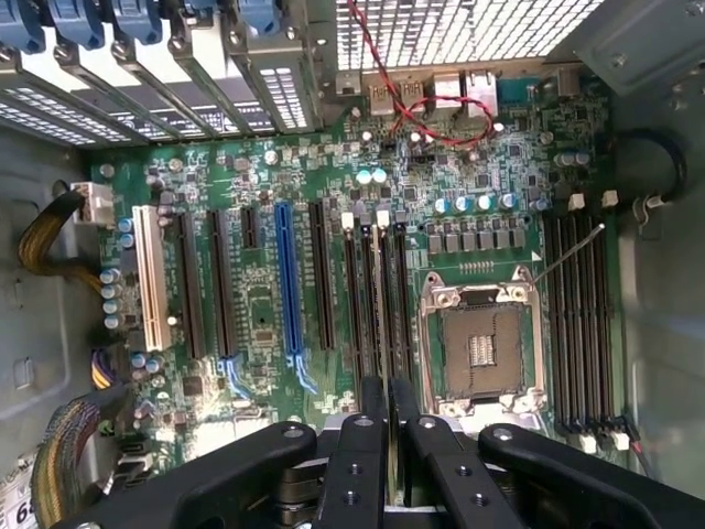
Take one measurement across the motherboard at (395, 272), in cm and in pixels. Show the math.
Physical size ~ 32.1 cm
Endpoints: (104, 285), (617, 263)
Size in the image = sqrt((617 - 104)**2 + (285 - 263)**2) = 513 px
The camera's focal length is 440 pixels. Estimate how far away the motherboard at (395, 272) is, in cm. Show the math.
Depth = focal length * physical size / size in the image = 440 * 32.1 / 513 = 27.5 cm
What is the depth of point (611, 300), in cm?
27.4
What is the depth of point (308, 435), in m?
0.101
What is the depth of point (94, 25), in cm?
14.7
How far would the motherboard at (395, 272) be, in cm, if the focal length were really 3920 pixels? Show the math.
Depth = focal length * physical size / size in the image = 3920 * 32.1 / 513 = 245.3 cm
